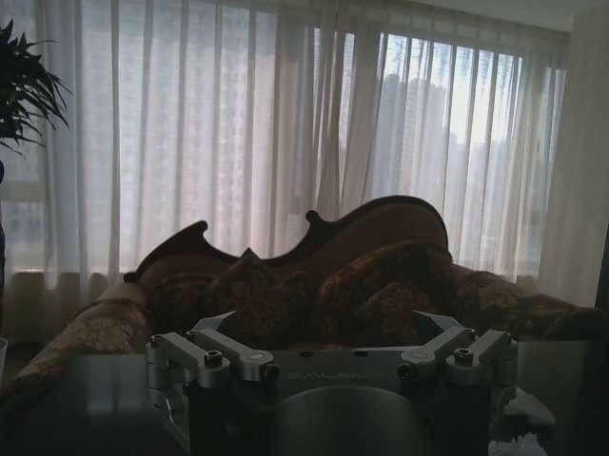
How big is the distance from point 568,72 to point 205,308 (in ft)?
8.409

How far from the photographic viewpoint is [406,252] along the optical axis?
5.952 feet

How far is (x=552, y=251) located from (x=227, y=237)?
2.105 meters

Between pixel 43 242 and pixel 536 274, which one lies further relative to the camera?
pixel 536 274

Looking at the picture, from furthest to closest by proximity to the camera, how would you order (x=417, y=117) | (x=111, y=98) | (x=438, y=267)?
1. (x=417, y=117)
2. (x=111, y=98)
3. (x=438, y=267)

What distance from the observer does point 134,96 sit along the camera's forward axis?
7.359 ft

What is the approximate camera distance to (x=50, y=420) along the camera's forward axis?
0.455 m

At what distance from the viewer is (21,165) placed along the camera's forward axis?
2.194 meters

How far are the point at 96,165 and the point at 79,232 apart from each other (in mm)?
416

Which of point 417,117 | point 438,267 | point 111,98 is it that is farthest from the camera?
point 417,117

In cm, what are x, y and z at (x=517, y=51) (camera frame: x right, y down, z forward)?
(160.6, -137.1, 283.2)

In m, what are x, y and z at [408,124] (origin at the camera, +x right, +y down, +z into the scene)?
(0.740, -0.771, 2.697)

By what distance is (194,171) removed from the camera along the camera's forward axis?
237.9cm

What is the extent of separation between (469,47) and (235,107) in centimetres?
177.2

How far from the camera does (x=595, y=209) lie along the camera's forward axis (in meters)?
2.126

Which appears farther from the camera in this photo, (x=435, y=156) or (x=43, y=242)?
(x=435, y=156)

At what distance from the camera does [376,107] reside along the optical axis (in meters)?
2.623

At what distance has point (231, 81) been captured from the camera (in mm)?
2359

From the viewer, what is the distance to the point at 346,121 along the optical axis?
2.585m

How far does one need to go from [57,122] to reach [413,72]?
91.17 inches

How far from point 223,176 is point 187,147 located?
0.905ft

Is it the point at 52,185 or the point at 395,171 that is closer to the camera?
the point at 52,185

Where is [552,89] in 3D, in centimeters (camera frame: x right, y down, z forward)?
(194.6, -112.4, 294.0)
